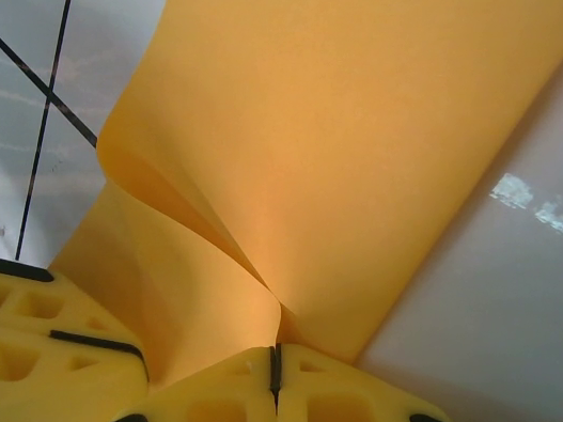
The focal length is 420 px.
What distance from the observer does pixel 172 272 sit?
0.384ft

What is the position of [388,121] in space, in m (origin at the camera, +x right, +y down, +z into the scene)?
(0.020, -0.017, 0.079)

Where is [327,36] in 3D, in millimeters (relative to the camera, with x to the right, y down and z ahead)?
(9, -35, 85)

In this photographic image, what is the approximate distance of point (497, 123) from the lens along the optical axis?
2.66 inches

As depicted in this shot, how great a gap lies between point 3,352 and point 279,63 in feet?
0.29

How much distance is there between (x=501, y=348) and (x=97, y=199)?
12.7cm

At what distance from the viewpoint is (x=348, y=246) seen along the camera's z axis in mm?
84

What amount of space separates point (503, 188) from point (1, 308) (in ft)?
0.37

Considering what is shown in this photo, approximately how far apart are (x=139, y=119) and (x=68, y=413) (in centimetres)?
7.9

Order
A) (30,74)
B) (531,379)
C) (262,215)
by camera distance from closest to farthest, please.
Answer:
1. (531,379)
2. (262,215)
3. (30,74)

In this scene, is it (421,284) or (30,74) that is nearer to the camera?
(421,284)

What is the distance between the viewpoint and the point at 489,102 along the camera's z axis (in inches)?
2.68

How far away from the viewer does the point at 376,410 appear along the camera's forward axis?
6.5 centimetres

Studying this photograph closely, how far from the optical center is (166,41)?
0.12m

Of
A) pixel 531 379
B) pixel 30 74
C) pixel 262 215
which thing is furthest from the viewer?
pixel 30 74

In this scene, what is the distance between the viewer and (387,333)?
0.266 feet

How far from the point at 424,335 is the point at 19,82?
19.2cm

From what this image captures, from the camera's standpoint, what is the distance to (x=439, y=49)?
72 mm

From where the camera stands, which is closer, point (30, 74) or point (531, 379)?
point (531, 379)

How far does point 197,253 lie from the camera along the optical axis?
110 mm

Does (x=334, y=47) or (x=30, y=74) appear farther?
(x=30, y=74)

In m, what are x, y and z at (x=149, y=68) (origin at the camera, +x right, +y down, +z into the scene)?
(-0.039, -0.041, 0.122)

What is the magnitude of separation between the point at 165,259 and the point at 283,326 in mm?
43
